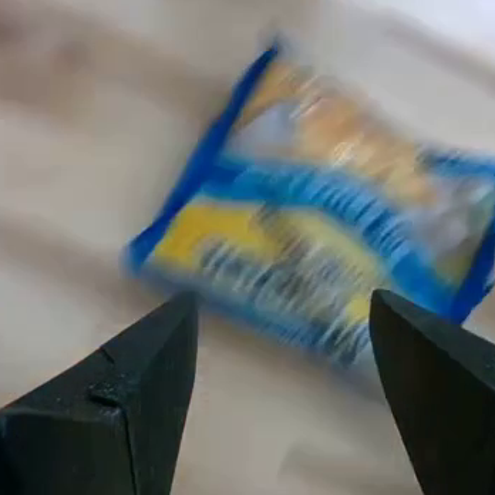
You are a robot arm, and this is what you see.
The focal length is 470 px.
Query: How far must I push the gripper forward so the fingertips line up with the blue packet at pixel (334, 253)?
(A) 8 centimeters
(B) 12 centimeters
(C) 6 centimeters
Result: A
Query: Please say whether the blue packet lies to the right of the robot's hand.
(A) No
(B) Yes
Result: B
